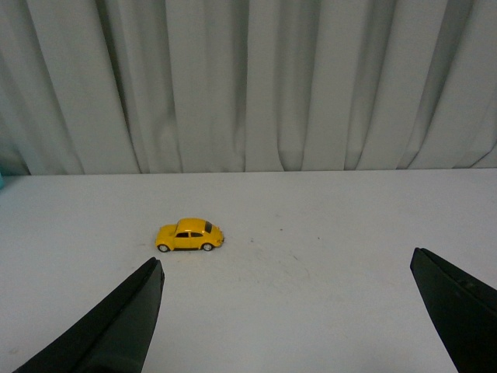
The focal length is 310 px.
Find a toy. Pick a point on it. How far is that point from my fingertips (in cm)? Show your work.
Where the fingertips would meet: at (273, 259), depth ≈ 10.0 cm
Toy: at (194, 233), depth ≈ 45.7 cm
Ahead = object depth - fingertip depth = 45.7 - 10.0 = 35.7 cm
Right of the fingertips ≈ -8.8 cm
Down from the fingertips ≈ 4.1 cm
Distance = √(ahead² + right² + down²) = √(35.7² + (-8.8)² + 4.1²) = 37.0 cm
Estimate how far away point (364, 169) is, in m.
0.67
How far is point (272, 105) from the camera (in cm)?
58.8
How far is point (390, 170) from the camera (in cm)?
68.7
